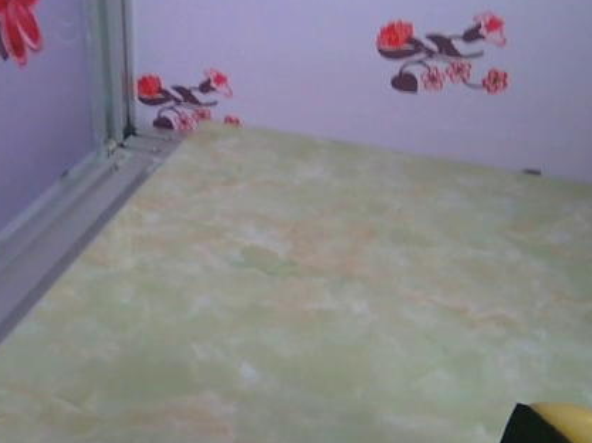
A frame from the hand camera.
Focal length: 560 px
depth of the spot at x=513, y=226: 446 mm
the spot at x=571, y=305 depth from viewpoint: 371 mm
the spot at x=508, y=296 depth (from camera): 373 mm
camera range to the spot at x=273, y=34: 510 mm
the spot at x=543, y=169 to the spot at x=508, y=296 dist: 202 mm
